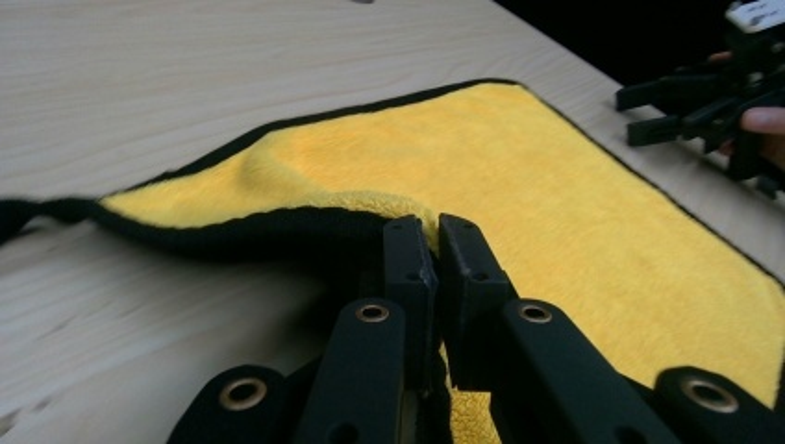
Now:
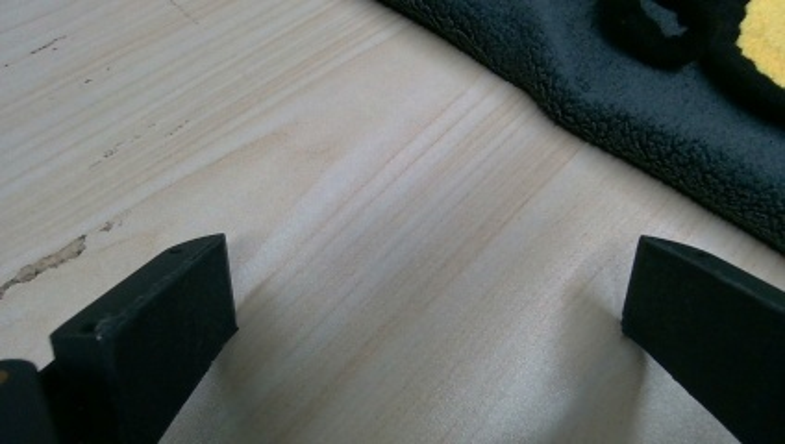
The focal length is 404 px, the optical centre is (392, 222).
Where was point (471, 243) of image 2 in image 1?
out of view
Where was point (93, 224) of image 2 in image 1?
[17, 404]
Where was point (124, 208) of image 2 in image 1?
[56, 389]
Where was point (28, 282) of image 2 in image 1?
out of view
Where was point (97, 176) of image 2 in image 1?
[35, 351]
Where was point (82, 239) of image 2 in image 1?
[0, 421]
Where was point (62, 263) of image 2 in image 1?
out of view
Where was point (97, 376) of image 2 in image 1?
on the gripper
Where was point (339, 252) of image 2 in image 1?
out of view
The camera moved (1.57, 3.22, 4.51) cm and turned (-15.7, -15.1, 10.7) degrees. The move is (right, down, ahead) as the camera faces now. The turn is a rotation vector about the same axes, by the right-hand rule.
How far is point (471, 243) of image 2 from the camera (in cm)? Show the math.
In image 1: out of view, so can't triangulate
Estimated depth ~ 10.6 cm
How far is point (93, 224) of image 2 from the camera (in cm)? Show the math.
In image 1: (17, 404)
Lens distortion: small
With the camera's turn undone = (17, 404) rotated by (15.7, 15.1, -10.7) degrees = (220, 306)
Shift in x = 220 - 93 = 127 px
Pixels from centre = 220 - 392 = -172 px
Depth = (focal length * move right - pixels from centre * move ahead) / shift = (404 * 1.57 - (-172) * 4.51) / 127 = (634.28 - (-775.72)) / 127 = 1410 / 127 = 11.1 cm
